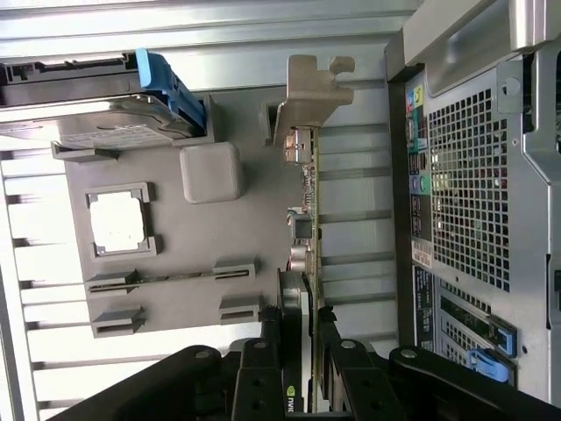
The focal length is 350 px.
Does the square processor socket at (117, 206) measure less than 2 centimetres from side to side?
nope
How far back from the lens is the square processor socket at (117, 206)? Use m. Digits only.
0.294
